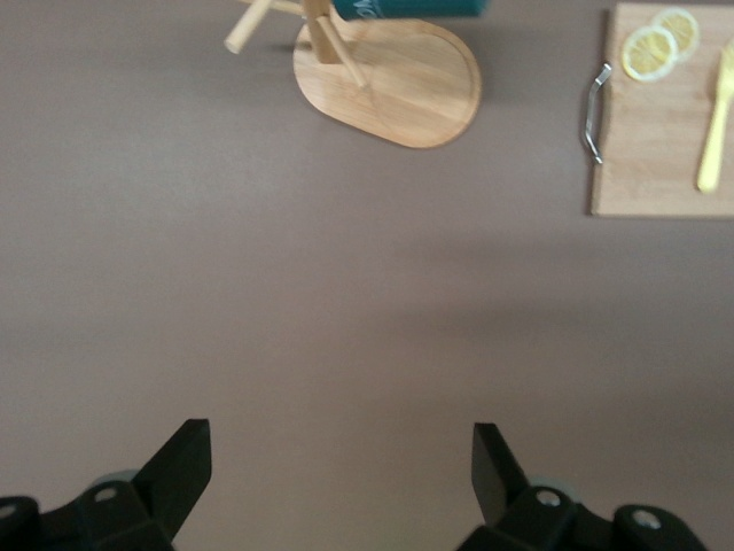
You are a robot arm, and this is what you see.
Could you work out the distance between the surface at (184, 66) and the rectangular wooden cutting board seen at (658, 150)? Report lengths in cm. 57.0 cm
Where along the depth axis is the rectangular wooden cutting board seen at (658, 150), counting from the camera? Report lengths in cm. 53.1 cm
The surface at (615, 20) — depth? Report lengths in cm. 50.4 cm
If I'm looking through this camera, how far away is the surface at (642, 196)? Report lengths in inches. 21.3 in
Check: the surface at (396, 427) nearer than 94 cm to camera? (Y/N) Y
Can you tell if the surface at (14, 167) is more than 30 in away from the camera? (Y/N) N
